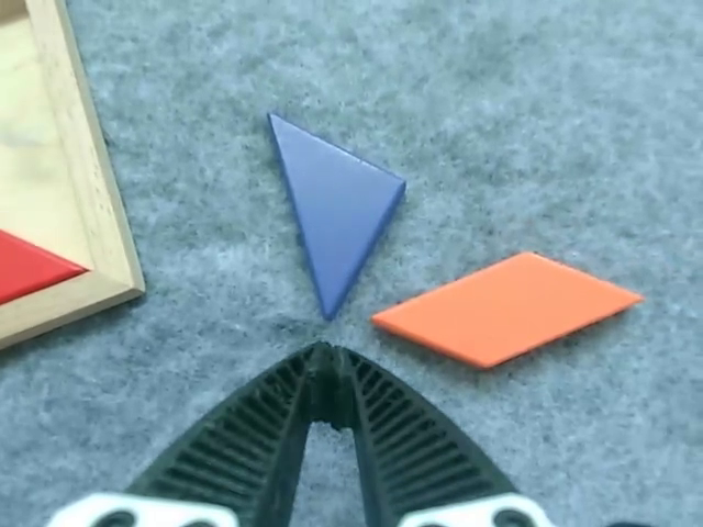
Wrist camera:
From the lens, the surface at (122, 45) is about 6.8 inches away.
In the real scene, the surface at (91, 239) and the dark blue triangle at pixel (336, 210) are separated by 2.9 inches, point to point.
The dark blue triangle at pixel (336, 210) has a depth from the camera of 5.9 inches.
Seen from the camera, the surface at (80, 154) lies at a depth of 6.2 inches.
